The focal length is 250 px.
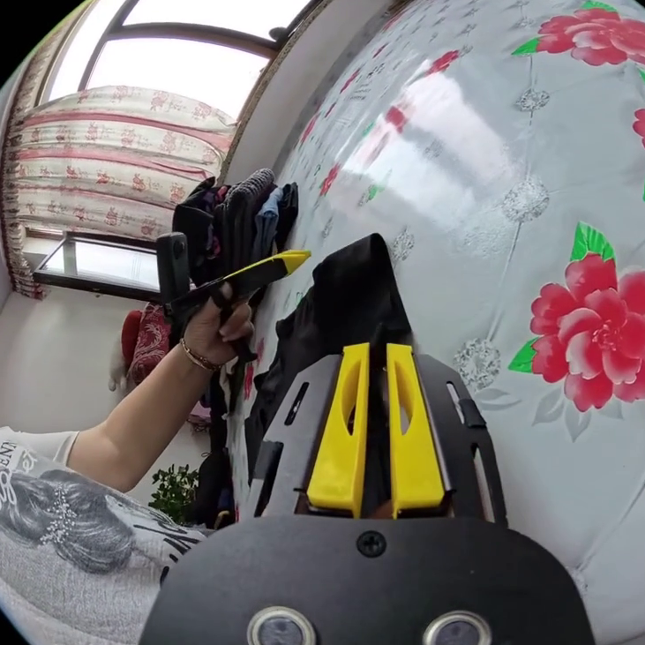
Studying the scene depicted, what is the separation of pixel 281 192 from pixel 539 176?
953mm

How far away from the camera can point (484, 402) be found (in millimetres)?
152

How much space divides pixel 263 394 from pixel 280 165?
1.884m

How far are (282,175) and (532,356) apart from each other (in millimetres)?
1890

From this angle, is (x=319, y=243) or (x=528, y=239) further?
(x=319, y=243)

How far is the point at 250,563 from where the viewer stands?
0.121ft

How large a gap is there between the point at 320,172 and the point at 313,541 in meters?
0.895

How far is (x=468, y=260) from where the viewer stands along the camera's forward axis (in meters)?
0.198

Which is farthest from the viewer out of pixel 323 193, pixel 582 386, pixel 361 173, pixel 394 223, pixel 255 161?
pixel 255 161

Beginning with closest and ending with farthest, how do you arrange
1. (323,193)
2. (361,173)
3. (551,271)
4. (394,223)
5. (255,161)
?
(551,271), (394,223), (361,173), (323,193), (255,161)

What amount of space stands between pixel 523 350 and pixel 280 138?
7.325ft

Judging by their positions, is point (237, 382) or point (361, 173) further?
point (237, 382)

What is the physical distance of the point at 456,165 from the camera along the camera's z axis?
0.234 metres

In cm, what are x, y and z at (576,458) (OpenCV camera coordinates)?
(14.8, 7.6, 8.0)

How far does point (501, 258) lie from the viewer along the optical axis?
6.60 inches

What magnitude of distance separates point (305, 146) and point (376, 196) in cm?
118.2

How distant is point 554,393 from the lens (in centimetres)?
10.8

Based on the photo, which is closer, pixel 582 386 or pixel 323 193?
pixel 582 386

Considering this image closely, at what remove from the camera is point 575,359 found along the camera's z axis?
0.332 feet

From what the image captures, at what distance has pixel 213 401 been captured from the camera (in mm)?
1200

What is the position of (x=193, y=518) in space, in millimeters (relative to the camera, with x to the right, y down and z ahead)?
(-751, 1004, 990)

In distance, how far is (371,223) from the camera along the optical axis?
371mm

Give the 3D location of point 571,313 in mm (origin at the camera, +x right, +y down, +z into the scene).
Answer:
(161, -12, 110)
